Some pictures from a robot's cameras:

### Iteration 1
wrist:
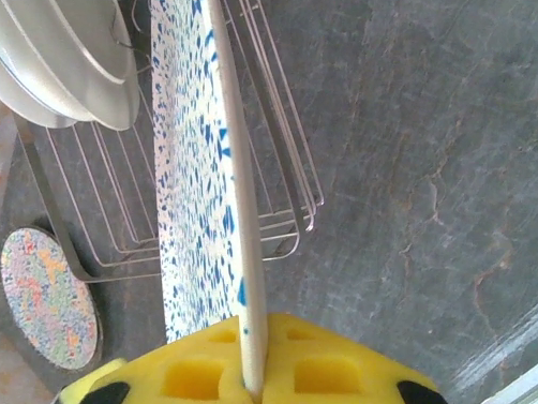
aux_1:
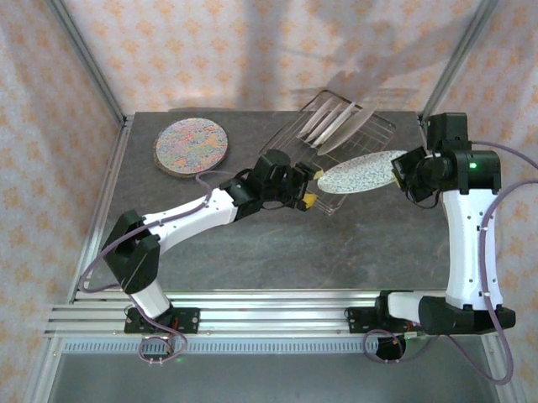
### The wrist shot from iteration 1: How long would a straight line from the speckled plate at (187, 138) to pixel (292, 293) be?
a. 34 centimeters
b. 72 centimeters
a


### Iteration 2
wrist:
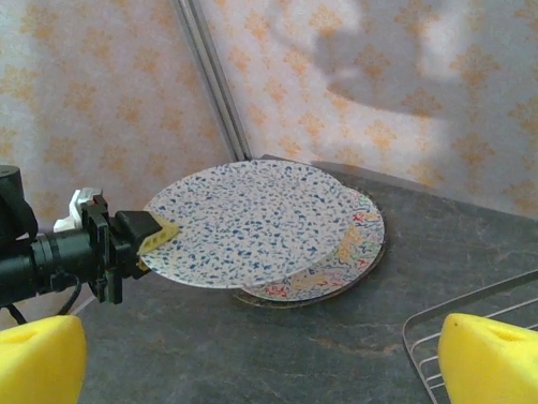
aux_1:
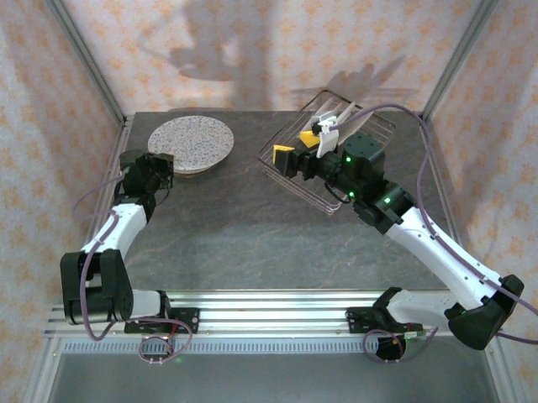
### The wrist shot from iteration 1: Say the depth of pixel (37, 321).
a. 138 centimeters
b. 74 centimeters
b

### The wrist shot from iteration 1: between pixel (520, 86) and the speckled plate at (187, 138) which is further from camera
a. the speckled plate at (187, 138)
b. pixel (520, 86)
b

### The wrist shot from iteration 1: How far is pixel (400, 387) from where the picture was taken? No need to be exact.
6 centimeters

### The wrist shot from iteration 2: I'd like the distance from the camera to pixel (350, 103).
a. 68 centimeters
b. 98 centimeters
a

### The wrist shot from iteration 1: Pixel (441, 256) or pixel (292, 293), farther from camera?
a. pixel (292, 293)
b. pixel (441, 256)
a

